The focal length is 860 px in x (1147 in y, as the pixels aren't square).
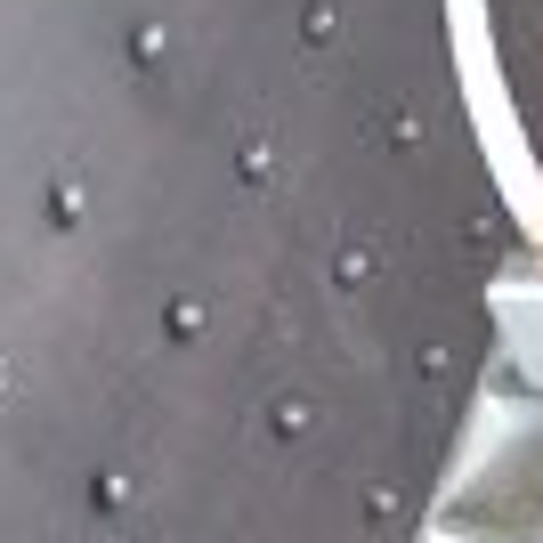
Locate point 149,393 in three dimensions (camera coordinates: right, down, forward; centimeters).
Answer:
(-2.0, 1.5, 14.1)

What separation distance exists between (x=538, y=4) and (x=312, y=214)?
76 mm

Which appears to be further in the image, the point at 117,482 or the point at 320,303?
the point at 320,303

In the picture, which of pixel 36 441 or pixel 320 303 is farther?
pixel 320 303

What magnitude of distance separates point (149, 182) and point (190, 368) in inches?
0.96

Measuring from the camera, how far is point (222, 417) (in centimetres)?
14.8

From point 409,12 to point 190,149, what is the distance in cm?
5.5

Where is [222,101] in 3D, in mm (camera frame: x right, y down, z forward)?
(-9, -22, 150)

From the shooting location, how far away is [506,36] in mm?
186

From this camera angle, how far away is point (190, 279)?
5.74 inches

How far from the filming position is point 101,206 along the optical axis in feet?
0.453

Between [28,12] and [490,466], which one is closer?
[28,12]

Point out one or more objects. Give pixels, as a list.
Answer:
- cable (466, 12)

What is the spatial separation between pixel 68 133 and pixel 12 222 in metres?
0.014

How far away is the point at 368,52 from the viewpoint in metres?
0.167

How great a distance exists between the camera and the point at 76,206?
0.448ft

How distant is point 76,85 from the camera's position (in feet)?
0.447

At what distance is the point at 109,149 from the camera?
5.47 inches
